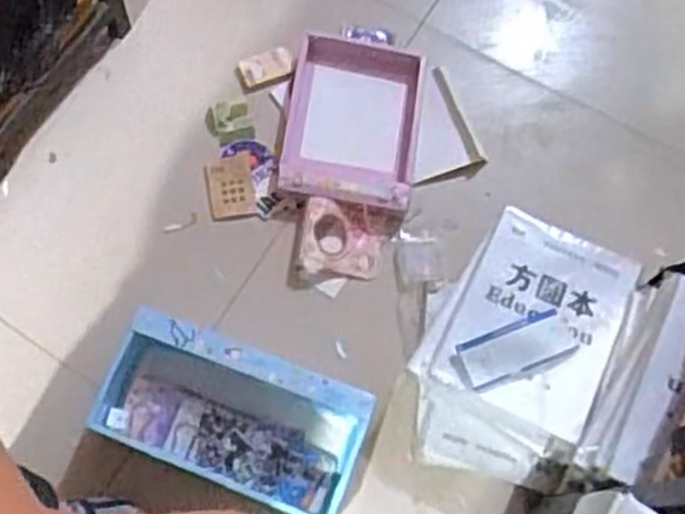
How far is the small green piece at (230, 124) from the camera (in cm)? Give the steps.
Opposite edges: (207, 127), (252, 116)
Real span: about 7.5 cm
Span in the image = sqrt((252 - 207)^2 + (127 - 116)^2) = 46 px
Focal length: about 840 px
Distance from the camera = focal length * real span / span in the image = 840 * 7.5 / 46 = 137.0 cm
